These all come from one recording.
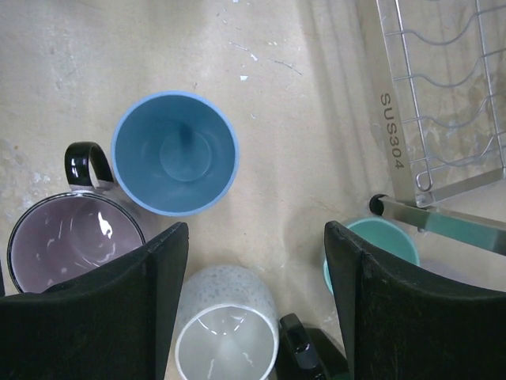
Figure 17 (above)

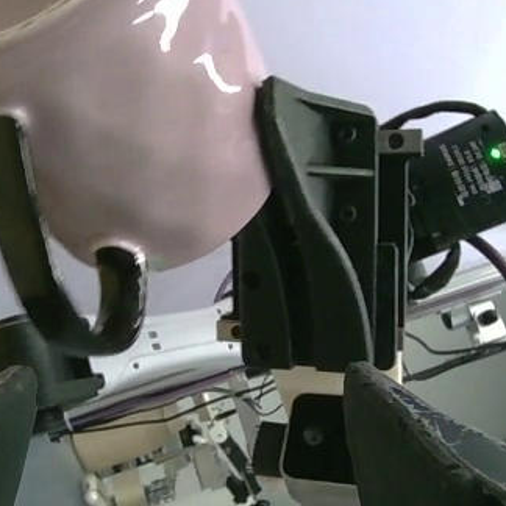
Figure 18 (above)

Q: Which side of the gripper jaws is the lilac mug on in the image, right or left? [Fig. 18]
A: left
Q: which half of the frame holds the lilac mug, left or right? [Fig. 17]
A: left
